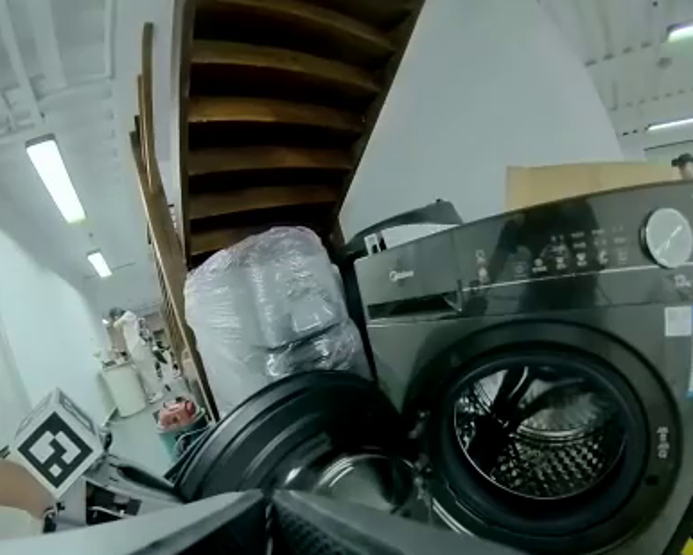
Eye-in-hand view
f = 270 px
<question>What's the camera's distance to point (333,361)? Reply in plain English.</question>
<answer>Point (333,361) sits 38.6 in from the camera.</answer>
<question>please estimate depth for point (92,537)
Reply in plain English.</question>
<answer>The camera is separated from point (92,537) by 1.1 in.</answer>
<question>Give the 3D distance separating point (121,322) and point (333,361). Reply in plain English.</question>
<answer>The real-world distance between point (121,322) and point (333,361) is approximately 140.4 in.</answer>
<question>If you stretched a string from point (230,304) straight to point (433,449), how long would it be? Reply in plain English.</question>
<answer>The segment joining point (230,304) and point (433,449) has a length of 30.1 in.</answer>
<question>If you measured from the camera, how much farther would point (121,322) be than point (230,304)? Reply in plain English.</question>
<answer>With point (230,304) set to zero depth, point (121,322) sits at 78.5 in.</answer>
<question>I'm trying to figure out if point (297,203) or point (433,449) is closer to the camera. Which? Reply in plain English.</question>
<answer>For point (297,203) versus point (433,449), closer to the camera is point (433,449).</answer>
<question>Estimate the real-world distance between point (297,203) and point (85,144). Reply in plain English.</question>
<answer>The 3D distance between point (297,203) and point (85,144) comes to 66.8 in.</answer>
<question>How far away from the viewer does point (85,144) sit? Reply in plain English.</question>
<answer>The z-distance from the camera to point (85,144) is 57.7 in.</answer>
